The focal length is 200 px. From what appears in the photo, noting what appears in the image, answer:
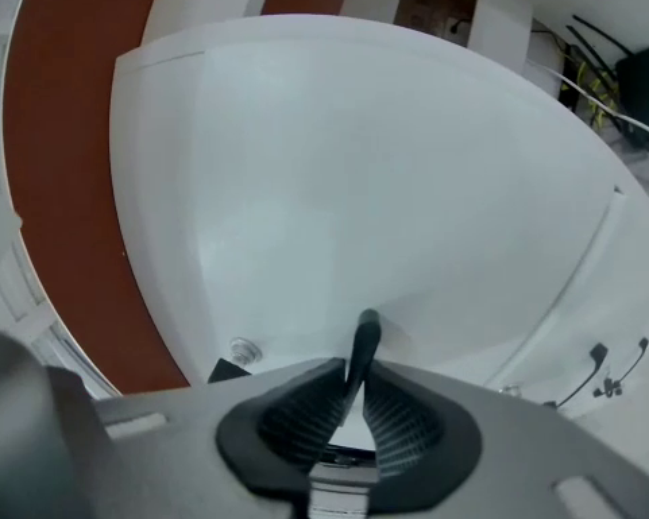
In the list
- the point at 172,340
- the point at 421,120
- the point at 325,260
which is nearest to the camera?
the point at 421,120

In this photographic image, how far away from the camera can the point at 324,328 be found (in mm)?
103

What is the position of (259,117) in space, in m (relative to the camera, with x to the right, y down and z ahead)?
(-0.025, -0.051, 0.066)

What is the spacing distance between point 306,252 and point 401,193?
0.044 metres

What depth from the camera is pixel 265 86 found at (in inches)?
2.37

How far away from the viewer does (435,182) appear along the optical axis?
0.208 ft

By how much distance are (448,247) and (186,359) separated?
0.742 ft

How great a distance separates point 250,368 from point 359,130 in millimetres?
156

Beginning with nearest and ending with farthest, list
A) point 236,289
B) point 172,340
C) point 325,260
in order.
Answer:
1. point 325,260
2. point 236,289
3. point 172,340

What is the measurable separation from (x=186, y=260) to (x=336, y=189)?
0.305 ft

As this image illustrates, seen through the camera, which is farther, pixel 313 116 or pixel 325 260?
pixel 325 260

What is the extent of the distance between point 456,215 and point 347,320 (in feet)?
0.224

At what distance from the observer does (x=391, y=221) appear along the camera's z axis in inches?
2.87

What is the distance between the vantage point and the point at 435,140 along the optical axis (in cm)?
5.7

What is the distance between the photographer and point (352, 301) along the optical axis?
9.2 cm

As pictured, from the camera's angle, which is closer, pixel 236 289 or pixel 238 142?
pixel 238 142

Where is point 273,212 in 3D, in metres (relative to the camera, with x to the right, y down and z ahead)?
(-0.021, -0.019, 0.081)

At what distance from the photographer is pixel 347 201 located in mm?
72

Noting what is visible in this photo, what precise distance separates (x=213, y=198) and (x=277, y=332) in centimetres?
7.6

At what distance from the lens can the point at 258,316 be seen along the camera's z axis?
11.0cm

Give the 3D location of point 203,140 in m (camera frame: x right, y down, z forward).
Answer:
(-0.052, -0.049, 0.075)

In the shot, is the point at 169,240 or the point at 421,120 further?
the point at 169,240

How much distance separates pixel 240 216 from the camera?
8.5 centimetres
